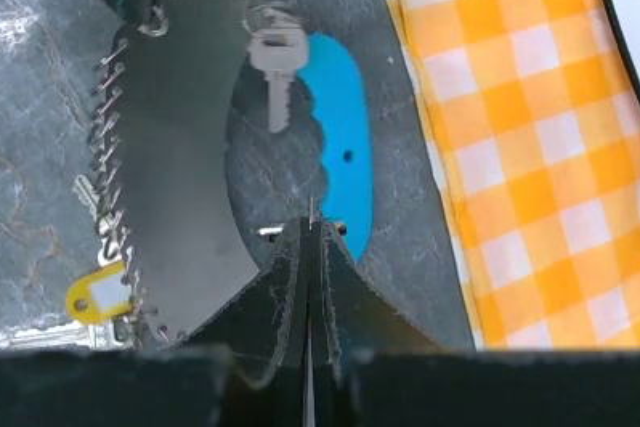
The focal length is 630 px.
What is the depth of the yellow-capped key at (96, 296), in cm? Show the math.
Actual span ≈ 2.8 cm
Edge pixels: (67, 309), (126, 284)
Apparent span = √((126 − 67)² + (309 − 284)²) = 64 px
Depth = focal length × actual span ÷ apparent span = 630 × 2.8 ÷ 64 = 27.6 cm
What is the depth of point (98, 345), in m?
0.283
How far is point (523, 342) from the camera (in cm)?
32.7
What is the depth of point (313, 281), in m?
0.107
